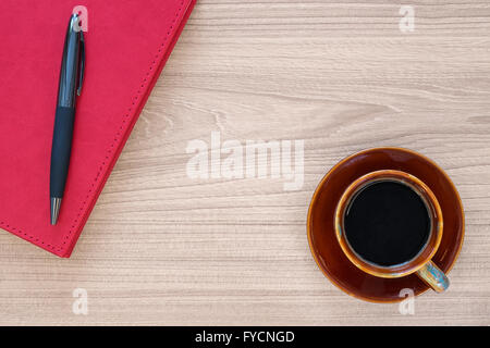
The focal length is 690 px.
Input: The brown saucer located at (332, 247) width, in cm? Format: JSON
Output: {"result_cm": 10.6}
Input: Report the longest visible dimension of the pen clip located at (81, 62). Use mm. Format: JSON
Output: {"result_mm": 43}
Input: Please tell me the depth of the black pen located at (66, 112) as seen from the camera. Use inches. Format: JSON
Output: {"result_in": 18.5}
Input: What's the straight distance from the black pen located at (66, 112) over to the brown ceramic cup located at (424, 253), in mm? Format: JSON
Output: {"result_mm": 257}
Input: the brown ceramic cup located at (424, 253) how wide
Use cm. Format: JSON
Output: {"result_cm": 6.7}
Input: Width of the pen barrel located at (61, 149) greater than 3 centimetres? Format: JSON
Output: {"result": false}
